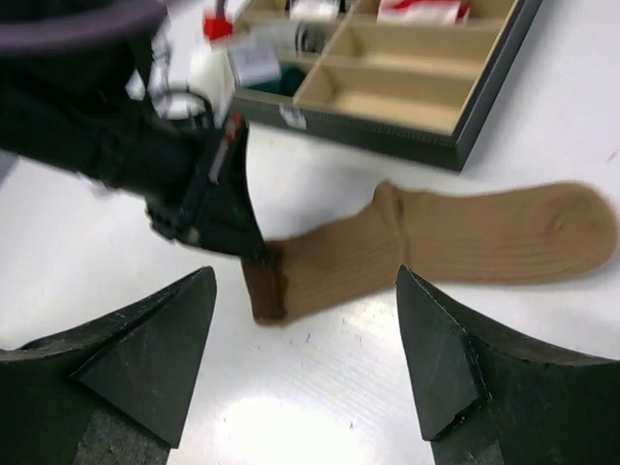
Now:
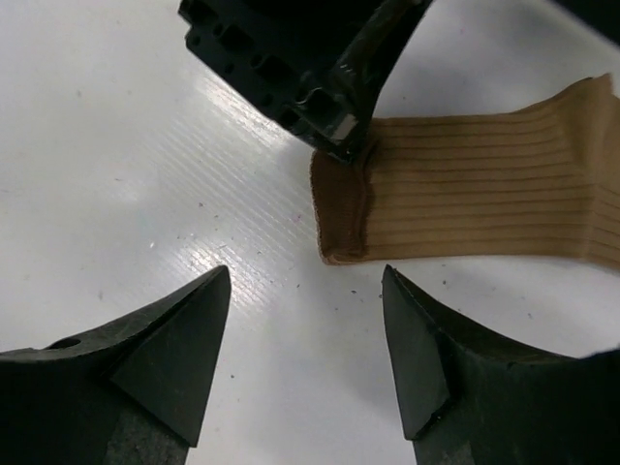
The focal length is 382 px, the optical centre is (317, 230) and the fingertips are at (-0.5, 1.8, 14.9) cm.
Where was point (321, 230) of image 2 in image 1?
[253, 306]
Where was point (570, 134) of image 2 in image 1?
[381, 215]
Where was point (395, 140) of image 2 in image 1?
[291, 248]
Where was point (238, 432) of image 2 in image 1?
[232, 461]
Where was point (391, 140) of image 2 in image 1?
[290, 249]
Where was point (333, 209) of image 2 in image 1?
[262, 293]
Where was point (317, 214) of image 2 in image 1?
[250, 297]
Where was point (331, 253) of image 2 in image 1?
[261, 318]
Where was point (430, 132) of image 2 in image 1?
[309, 238]
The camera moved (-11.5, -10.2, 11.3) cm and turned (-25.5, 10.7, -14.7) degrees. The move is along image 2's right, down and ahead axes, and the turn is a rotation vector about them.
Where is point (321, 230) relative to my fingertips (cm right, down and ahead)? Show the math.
Match in image 1: (253, 306)
Lens distortion: small
Corrected for the turn = (253, 306) rotated by (25.5, -10.7, 14.7) degrees = (178, 103)
Disparity in x = 178 - 321 = -143 px
Pixels from centre = 178 - 317 = -139 px
Depth = (focal length * move right - pixels from centre * move ahead) / disparity = (382 * (-11.5) - (-139) * 11.3) / (-143) = (-4393 - (-1570.7)) / (-143) = -2822.3 / (-143) = 19.7 cm
Right of the camera = (x - centre x) * depth / focal length = (321 - 317) * 19.7 / 382 = 0.2 cm
Down from the camera = (y - centre y) * depth / focal length = (230 - 230) * 19.7 / 382 = 0.0 cm
From the fingertips = (right, down, depth) - fingertips = (0.2, 0.0, 19.7) - (-0.5, 1.8, 14.9) = (0.7, -1.8, 4.8) cm
If I closed now, would that point be between the fingertips? no
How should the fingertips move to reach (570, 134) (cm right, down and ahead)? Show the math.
Match in image 1: (381, 215)
Lens distortion: small
Corrected for the turn = (381, 215) rotated by (25.5, -10.7, 14.7) degrees = (337, 42)
Disparity in x = 337 - 570 = -233 px
Pixels from centre = 337 - 317 = 20 px
Depth = (focal length * move right - pixels from centre * move ahead) / disparity = (382 * (-11.5) - 20 * 11.3) / (-233) = (-4393 - 226) / (-233) = -4619 / (-233) = 19.8 cm
Right of the camera ~ 13.2 cm
Down from the camera ~ -5.1 cm
From the fingertips = (right, down, depth) - fingertips = (13.2, -5.1, 19.8) - (-0.5, 1.8, 14.9) = (13.7, -6.9, 4.9) cm
If I closed now, would that point be between the fingertips? no
